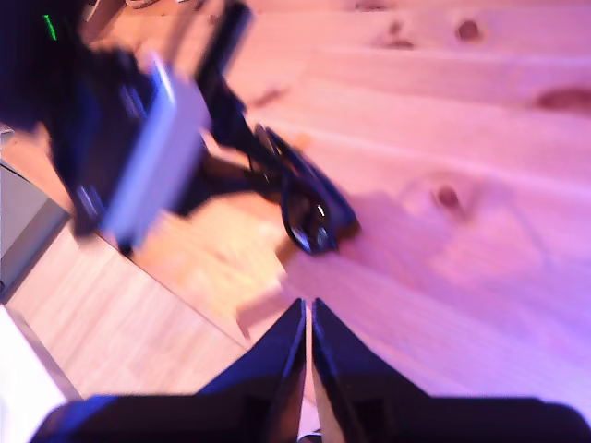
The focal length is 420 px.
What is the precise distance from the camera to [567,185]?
0.24 metres

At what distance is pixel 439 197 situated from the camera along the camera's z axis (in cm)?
27.4

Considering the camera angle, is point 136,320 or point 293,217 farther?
point 136,320

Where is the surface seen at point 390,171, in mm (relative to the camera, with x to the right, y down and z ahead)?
(64, -38, 304)

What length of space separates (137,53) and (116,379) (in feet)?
3.88

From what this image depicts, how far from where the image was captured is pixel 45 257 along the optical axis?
206.9 centimetres

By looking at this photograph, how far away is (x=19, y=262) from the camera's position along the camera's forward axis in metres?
2.19

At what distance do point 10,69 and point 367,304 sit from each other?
0.22 m

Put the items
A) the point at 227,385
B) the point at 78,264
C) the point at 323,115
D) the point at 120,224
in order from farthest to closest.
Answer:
the point at 78,264 → the point at 323,115 → the point at 120,224 → the point at 227,385

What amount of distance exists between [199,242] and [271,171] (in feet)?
0.35

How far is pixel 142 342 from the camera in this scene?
4.795 ft

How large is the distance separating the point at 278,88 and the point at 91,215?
288mm

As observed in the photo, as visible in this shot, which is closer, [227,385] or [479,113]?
[227,385]

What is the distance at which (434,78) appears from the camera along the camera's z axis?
0.33 metres

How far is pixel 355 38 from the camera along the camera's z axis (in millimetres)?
403

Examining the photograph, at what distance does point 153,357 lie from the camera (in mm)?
1404

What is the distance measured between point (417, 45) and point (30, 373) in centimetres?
45.3

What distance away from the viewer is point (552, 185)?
0.24m

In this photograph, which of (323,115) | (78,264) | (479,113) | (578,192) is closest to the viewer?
(578,192)

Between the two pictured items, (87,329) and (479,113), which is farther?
(87,329)

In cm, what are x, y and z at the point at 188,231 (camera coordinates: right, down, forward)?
(-10.2, 0.7, 38.0)

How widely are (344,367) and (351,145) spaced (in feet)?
0.87

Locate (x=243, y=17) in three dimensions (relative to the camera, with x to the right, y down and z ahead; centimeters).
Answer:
(-3.4, -11.9, 24.2)
